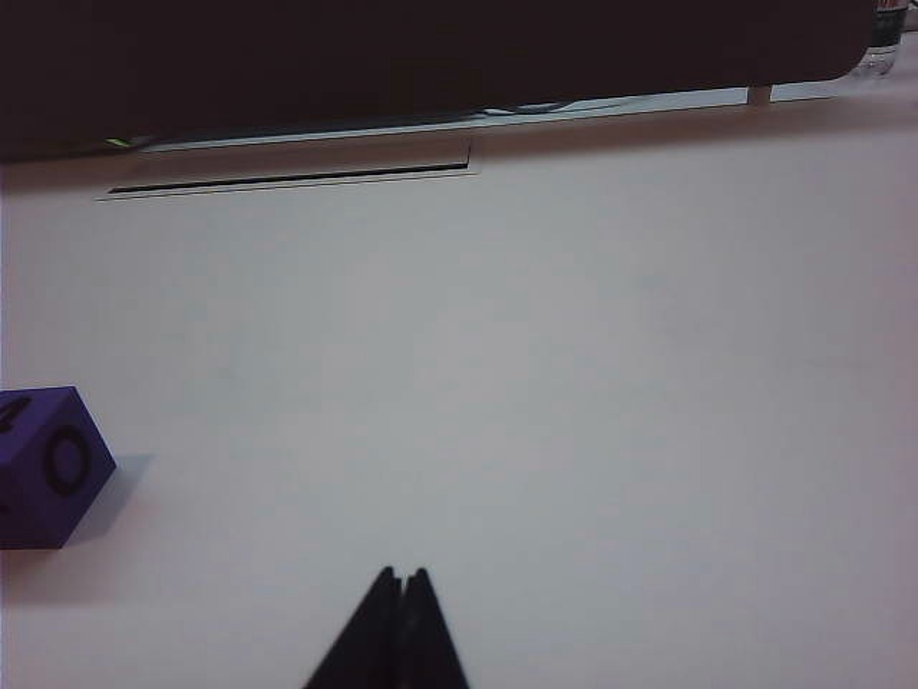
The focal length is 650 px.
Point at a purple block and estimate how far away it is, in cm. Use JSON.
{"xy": [45, 468], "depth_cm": 27.7}
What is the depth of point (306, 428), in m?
0.333
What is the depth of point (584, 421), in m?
0.317
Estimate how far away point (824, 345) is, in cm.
35.1
